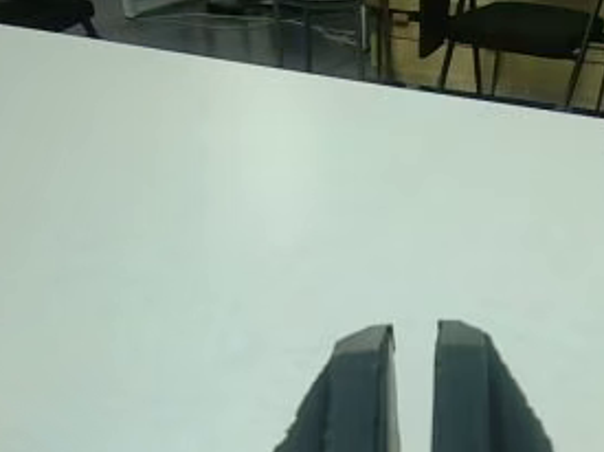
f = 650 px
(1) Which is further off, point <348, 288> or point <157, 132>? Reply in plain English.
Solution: Looks like point <157, 132>.
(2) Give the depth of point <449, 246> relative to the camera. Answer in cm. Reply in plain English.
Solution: That's 37.8 cm.
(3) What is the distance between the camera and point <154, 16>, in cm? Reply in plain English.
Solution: It's about 404.8 cm away.
